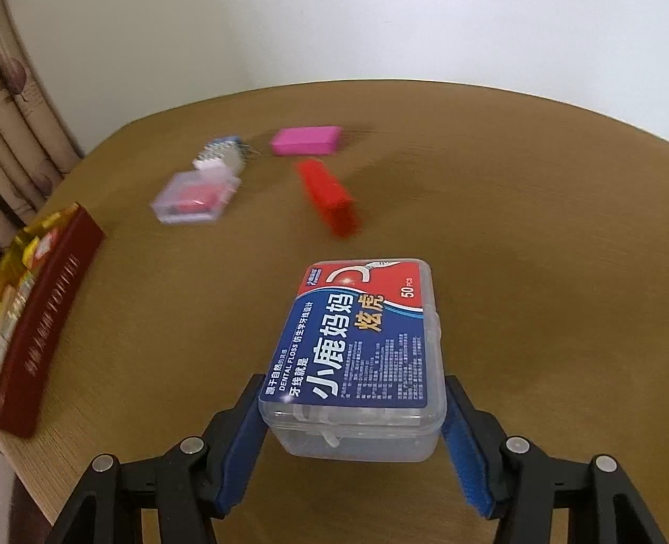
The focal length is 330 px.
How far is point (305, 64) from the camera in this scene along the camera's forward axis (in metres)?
0.430

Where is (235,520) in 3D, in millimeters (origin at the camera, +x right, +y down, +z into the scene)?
(-48, 115, 114)

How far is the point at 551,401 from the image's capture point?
0.408ft

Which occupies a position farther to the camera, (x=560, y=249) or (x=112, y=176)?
(x=112, y=176)

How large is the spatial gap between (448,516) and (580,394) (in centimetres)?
9.1

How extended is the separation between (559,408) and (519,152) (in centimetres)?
21.4

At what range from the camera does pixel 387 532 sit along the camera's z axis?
0.104m

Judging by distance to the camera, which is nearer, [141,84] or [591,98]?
[591,98]

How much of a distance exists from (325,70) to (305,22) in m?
0.087

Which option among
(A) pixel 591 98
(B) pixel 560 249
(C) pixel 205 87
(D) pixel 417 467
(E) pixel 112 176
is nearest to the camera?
(D) pixel 417 467

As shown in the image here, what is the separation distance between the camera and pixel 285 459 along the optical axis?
132mm

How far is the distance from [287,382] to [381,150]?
0.229m

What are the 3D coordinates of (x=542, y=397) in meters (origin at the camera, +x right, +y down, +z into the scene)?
(0.102, 0.060, 0.127)

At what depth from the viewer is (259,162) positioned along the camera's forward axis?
0.977 feet

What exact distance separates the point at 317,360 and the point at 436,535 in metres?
0.096

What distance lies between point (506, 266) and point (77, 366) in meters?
0.317

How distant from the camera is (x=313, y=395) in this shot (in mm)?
89

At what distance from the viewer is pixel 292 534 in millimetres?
108

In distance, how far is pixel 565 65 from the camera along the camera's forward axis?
274 mm

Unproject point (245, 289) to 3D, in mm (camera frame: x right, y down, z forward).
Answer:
(-56, 11, 200)

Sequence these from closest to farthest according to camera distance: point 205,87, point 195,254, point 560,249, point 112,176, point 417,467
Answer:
point 417,467 → point 560,249 → point 195,254 → point 112,176 → point 205,87

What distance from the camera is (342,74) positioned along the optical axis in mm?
428

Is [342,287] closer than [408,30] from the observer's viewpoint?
Yes
